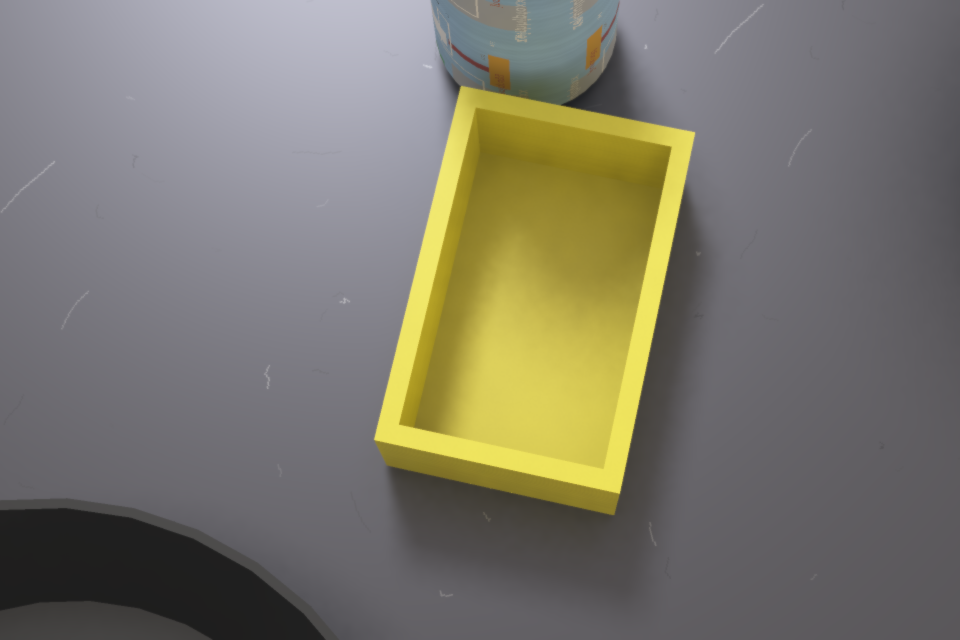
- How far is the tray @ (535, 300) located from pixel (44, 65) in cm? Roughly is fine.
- Roughly 19 centimeters.
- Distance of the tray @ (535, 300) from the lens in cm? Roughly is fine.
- Roughly 59 centimeters.
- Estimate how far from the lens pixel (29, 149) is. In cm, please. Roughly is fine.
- Roughly 62 centimeters.
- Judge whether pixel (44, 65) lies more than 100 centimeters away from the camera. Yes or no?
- No.
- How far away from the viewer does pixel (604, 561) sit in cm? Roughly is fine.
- Roughly 57 centimeters.
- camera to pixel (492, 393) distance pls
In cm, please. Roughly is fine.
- Roughly 59 centimeters.
